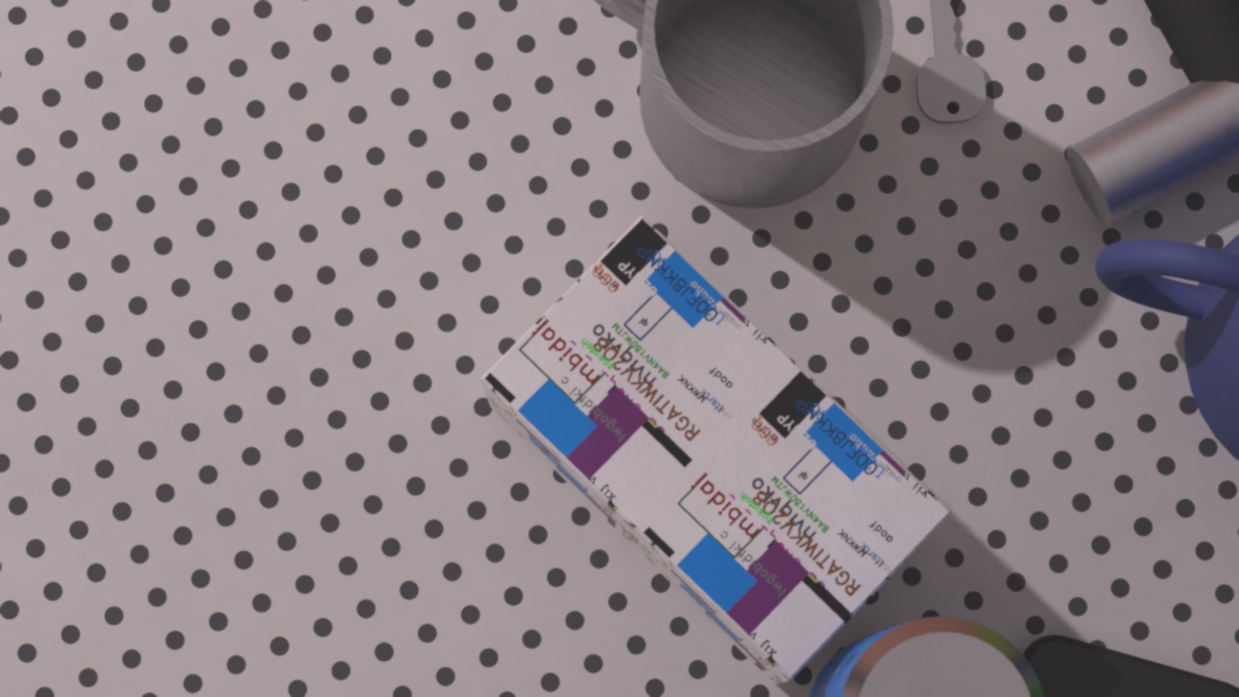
spatial distance the key located at (949, 74) to the box located at (711, 451) ... 0.161 meters
the key located at (949, 74) camera distance ... 0.896 meters
the surface at (327, 206) distance from lens ... 0.894 meters
depth at the box located at (711, 451) ... 0.808 meters
the surface at (957, 450) z distance from camera ... 0.885 meters
the surface at (1132, 266) distance from viewpoint ... 0.820 meters
the surface at (1027, 578) z-depth ... 0.880 meters
